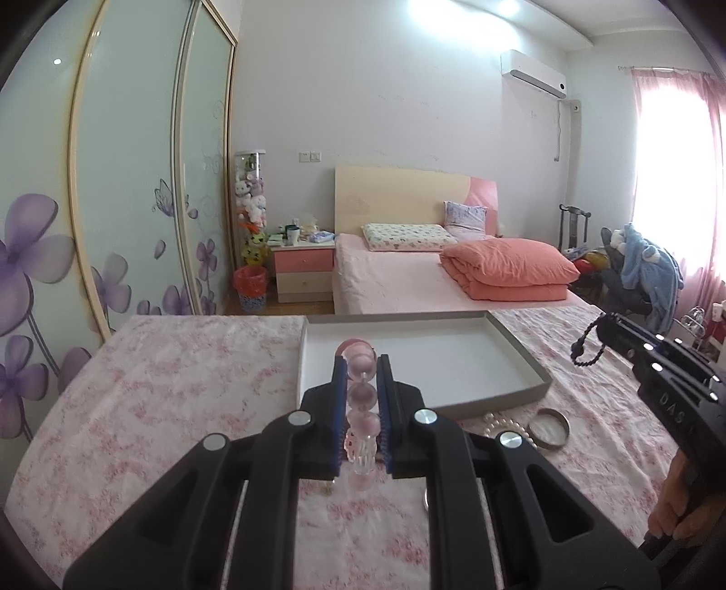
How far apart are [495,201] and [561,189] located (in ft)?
3.65

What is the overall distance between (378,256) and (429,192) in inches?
34.58

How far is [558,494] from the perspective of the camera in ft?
0.14

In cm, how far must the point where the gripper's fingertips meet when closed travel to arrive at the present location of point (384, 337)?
31.9

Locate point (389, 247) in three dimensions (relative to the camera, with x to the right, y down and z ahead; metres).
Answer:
(0.189, -0.335, 1.874)

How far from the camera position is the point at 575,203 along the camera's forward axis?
2.34 m

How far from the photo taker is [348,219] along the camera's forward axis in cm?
218.2

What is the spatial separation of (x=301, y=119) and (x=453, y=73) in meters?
1.43

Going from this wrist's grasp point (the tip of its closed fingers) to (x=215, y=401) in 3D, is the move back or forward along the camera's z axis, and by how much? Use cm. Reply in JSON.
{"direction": "forward", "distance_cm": 16.8}

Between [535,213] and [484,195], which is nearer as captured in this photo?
[484,195]

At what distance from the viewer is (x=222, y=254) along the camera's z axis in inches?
77.57

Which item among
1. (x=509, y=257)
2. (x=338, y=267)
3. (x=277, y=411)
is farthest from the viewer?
(x=338, y=267)

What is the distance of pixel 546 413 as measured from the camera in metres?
0.29

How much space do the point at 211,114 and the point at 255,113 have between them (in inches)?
17.62

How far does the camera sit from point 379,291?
134.4cm

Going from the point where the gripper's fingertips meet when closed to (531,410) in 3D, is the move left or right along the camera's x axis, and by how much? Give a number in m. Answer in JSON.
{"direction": "right", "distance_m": 0.222}

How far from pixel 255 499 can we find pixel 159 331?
0.52 meters

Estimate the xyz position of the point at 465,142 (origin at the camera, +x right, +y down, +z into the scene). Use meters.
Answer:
(0.931, -1.381, 2.112)

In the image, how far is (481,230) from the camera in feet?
7.32

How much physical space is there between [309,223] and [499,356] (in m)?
1.97

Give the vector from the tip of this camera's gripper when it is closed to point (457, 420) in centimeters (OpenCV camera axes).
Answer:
(11.2, 11.0, 15.9)

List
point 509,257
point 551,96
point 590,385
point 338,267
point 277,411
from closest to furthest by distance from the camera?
point 277,411
point 590,385
point 509,257
point 338,267
point 551,96

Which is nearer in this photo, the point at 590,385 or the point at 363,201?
the point at 590,385

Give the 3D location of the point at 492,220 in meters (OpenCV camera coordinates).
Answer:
(1.192, -0.693, 2.301)

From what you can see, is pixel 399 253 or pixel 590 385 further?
pixel 399 253

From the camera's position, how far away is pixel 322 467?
2.52 inches

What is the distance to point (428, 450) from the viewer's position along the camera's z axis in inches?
2.64
